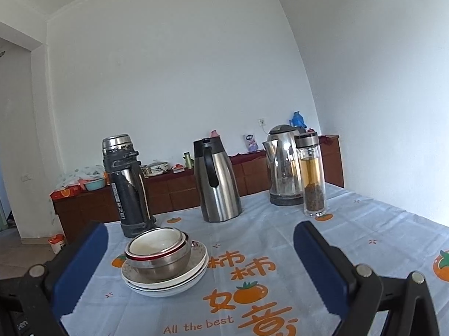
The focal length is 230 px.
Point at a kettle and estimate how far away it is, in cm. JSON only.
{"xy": [212, 167], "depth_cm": 61.6}
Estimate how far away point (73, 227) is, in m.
2.48
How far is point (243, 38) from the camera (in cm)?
262.6
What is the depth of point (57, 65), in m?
2.75
